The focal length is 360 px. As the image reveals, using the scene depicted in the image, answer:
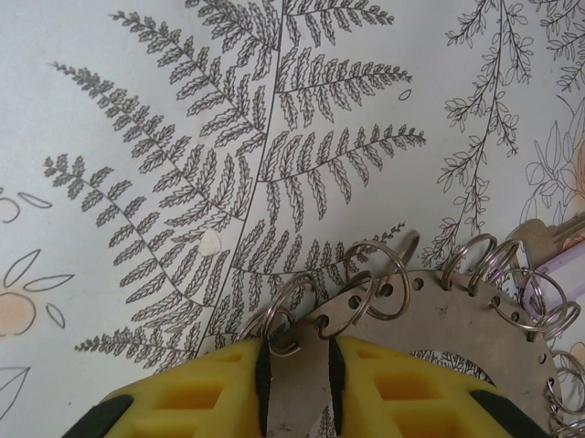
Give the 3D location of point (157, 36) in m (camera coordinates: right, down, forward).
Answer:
(-0.034, -0.045, 0.088)

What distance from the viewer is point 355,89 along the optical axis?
0.106 m

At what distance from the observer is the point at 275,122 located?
99 mm

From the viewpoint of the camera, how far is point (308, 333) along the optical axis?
105 mm

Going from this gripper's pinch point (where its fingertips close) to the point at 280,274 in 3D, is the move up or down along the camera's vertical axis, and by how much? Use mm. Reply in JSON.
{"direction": "up", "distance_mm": 20}

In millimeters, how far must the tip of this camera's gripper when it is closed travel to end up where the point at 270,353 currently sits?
12

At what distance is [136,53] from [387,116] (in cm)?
7.2

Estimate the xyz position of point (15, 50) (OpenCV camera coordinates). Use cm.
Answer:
(-6.2, -3.8, 7.9)

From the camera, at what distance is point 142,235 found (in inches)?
3.56

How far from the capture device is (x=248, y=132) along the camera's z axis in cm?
9.7

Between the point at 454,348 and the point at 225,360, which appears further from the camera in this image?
the point at 454,348

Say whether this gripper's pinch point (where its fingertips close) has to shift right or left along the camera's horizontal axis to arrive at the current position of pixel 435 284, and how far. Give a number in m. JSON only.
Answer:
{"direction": "right", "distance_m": 0.046}

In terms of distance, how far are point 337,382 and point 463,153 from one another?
8.6 centimetres

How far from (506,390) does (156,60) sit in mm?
161

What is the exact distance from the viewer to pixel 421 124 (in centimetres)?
11.4

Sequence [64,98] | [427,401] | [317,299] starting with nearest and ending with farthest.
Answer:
1. [427,401]
2. [64,98]
3. [317,299]

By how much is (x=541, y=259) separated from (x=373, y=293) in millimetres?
76

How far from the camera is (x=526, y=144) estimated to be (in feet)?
0.424

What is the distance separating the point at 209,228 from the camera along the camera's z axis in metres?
0.096

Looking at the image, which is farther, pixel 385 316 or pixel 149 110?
pixel 385 316

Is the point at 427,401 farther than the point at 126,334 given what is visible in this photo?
No

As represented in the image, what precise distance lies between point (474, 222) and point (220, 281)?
0.292ft

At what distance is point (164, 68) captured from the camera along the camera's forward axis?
3.49 inches

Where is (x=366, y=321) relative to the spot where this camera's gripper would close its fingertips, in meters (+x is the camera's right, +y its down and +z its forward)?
(0.021, -0.004, 0.018)

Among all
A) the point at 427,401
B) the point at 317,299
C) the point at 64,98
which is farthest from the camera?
the point at 317,299

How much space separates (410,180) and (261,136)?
50 millimetres

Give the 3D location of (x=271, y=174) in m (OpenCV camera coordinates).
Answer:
(-0.006, -0.012, 0.100)
